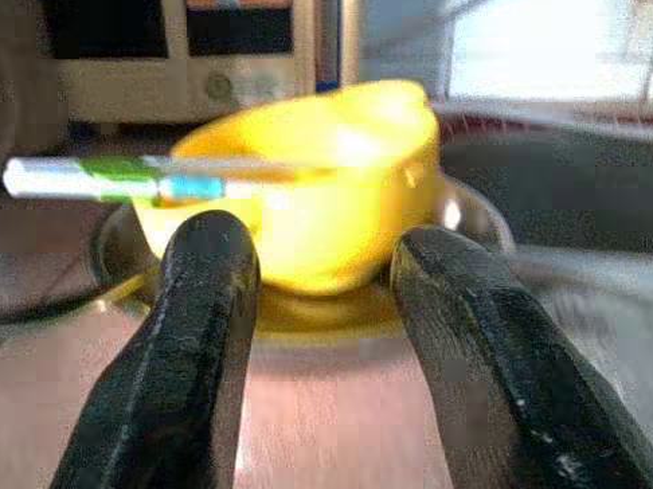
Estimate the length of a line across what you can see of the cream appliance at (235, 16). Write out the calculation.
Physical span ≈ 20.2 cm
Edge pixels: (49, 16), (358, 16)
Span in pixels = 358 - 49 = 309 px
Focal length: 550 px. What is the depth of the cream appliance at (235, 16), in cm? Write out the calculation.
Depth = focal length · physical span / span in pixels = 550 · 20.2 / 309 = 36.0 cm
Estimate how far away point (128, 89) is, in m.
0.372
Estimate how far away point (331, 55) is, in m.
0.362
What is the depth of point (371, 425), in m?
0.155
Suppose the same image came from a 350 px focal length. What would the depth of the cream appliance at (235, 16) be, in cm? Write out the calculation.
Depth = focal length · physical span / span in pixels = 350 · 20.2 / 309 = 22.9 cm
